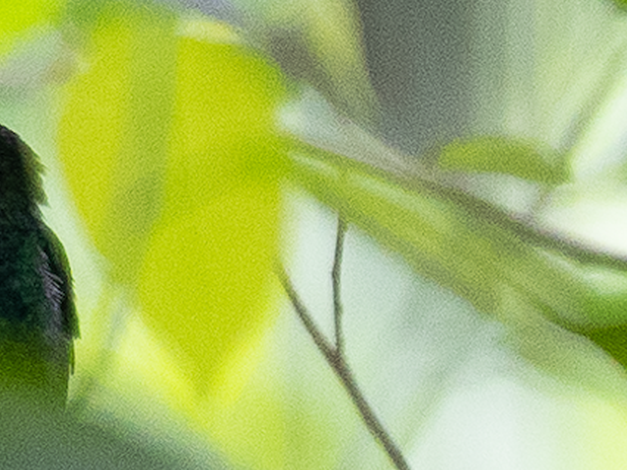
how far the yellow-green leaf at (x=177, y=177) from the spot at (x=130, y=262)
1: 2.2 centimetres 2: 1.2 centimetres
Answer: 1
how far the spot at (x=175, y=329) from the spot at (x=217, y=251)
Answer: 1.8 centimetres
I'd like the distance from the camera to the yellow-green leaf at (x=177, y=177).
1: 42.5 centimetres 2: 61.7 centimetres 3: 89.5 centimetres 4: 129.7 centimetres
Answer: 1
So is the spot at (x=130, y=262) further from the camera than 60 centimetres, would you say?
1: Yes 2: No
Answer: 2
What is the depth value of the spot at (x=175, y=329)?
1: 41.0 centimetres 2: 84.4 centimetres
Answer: 1
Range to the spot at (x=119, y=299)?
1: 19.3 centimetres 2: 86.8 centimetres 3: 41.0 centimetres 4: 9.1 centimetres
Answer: 3
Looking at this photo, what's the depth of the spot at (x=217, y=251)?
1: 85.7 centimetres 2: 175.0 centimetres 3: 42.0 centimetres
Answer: 3
